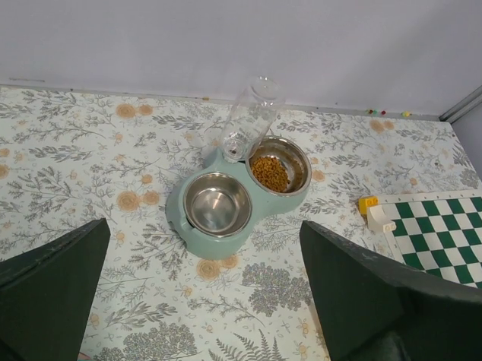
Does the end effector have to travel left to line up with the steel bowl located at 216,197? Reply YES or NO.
NO
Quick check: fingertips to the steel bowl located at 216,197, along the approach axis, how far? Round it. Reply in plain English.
Projected onto the approach axis, the distance from the fingertips to the steel bowl located at 216,197 comes to 11 inches.
